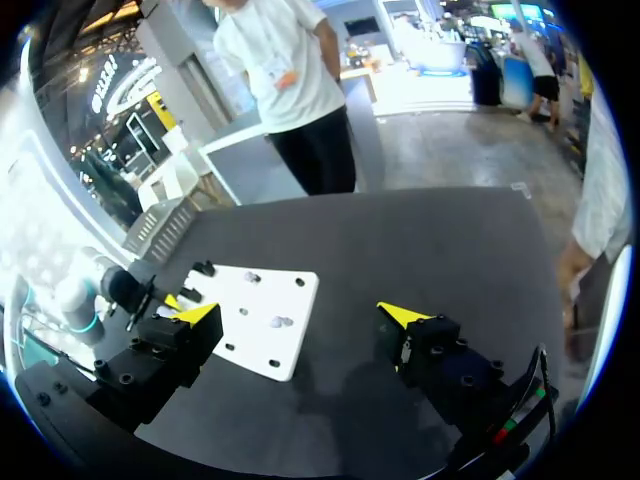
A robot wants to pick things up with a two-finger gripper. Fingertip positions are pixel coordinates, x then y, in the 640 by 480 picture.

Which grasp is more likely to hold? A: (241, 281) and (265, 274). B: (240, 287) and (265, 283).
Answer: A

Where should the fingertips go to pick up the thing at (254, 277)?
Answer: [[248, 287], [257, 269]]

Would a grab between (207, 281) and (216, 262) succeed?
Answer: Yes

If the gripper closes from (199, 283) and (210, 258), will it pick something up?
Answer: Yes

